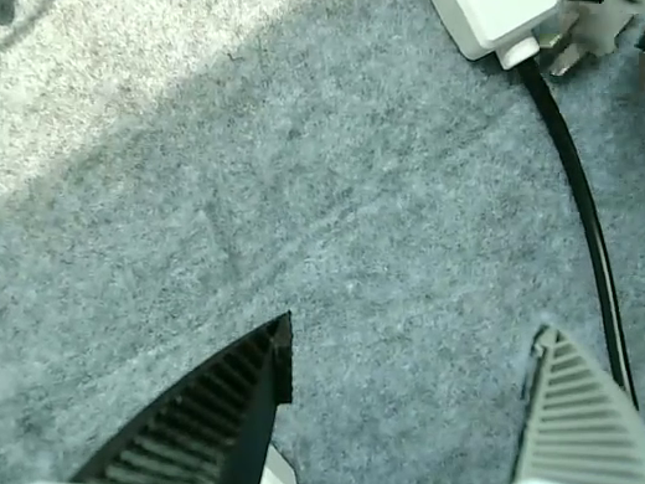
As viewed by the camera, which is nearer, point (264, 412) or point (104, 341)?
point (264, 412)

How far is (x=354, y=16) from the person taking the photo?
0.179 m

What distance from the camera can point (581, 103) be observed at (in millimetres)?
183

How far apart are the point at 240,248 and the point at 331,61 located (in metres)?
0.066

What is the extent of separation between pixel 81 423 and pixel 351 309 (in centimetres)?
9.5

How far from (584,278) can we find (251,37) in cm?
13.3

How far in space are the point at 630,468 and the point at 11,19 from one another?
7.73 inches

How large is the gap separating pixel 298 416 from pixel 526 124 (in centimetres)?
12.1

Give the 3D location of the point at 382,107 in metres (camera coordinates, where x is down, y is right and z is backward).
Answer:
(-0.043, 0.019, -0.181)

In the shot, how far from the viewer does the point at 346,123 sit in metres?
0.180

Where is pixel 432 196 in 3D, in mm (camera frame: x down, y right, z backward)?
(-15, 36, -183)

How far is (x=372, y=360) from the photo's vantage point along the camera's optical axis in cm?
18.4

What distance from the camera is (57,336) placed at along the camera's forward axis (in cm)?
17.9

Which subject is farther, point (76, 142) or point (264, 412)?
point (76, 142)

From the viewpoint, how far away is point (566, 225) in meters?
0.185

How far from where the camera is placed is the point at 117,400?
0.593 ft

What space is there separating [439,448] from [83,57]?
0.558 ft

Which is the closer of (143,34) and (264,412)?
(264,412)

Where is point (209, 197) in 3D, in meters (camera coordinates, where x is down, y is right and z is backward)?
(-0.014, -0.036, -0.179)

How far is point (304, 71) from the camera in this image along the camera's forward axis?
179mm

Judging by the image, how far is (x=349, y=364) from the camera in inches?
7.23
